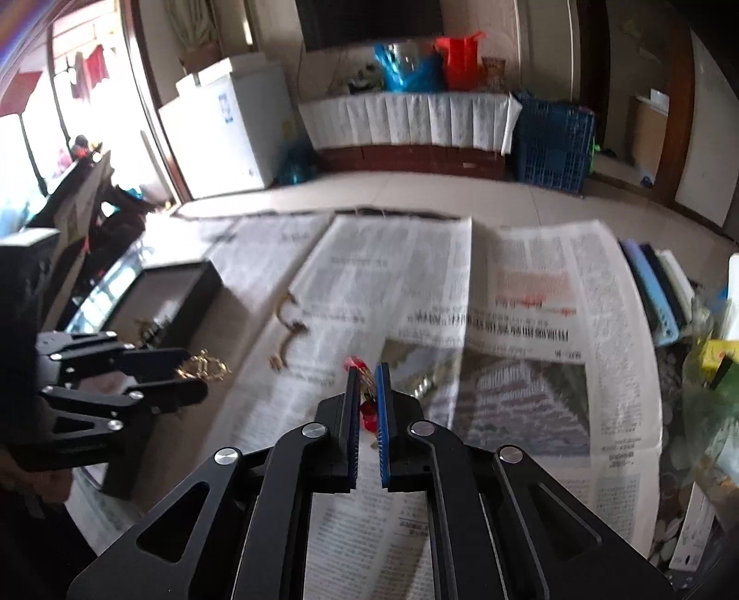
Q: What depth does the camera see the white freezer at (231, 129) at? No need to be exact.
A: approximately 1.3 metres
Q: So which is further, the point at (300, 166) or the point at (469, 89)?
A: the point at (300, 166)
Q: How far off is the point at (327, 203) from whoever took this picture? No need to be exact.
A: approximately 1.4 metres
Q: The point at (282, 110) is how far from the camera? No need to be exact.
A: approximately 1.5 metres
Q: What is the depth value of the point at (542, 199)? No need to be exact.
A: approximately 1.2 metres
